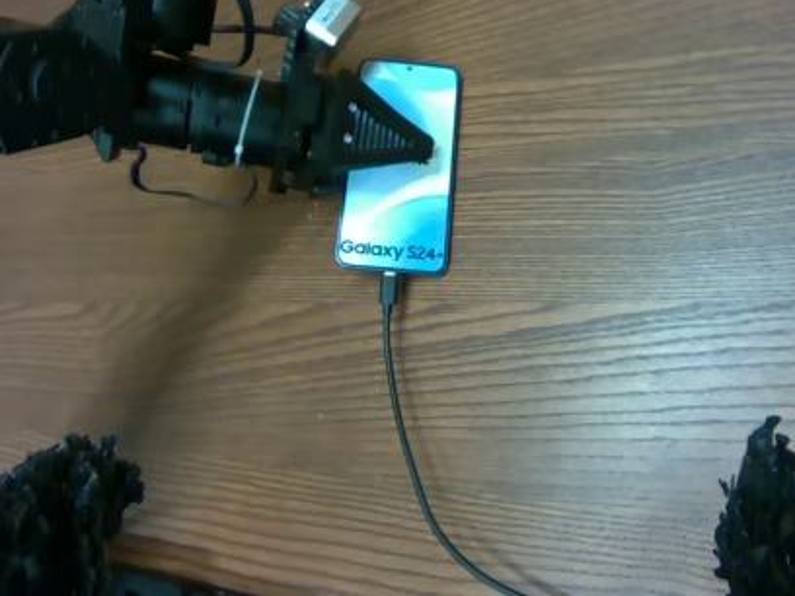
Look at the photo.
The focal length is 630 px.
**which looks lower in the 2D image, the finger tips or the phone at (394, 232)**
the finger tips

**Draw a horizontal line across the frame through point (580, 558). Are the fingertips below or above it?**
above

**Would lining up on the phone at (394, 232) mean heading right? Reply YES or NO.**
NO

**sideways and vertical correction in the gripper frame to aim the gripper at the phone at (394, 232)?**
0.028 meters left, 0.105 meters down

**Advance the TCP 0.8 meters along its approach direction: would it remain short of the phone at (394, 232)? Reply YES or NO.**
NO

